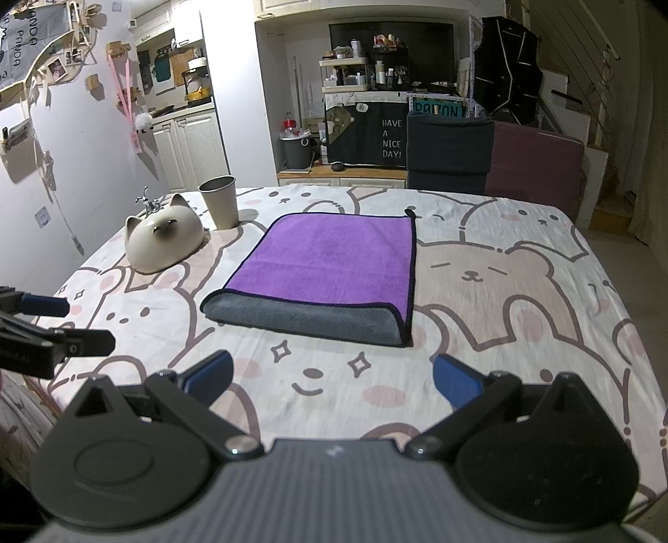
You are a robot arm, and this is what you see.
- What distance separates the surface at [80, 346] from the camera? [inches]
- About 5.7 in from the camera.
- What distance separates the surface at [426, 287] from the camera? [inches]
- About 18.0 in from the camera.
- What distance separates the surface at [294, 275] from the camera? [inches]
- About 19.5 in from the camera.
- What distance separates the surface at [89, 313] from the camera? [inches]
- About 18.4 in from the camera.
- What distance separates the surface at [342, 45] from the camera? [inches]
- About 73.8 in from the camera.
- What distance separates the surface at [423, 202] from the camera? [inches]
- About 26.4 in from the camera.
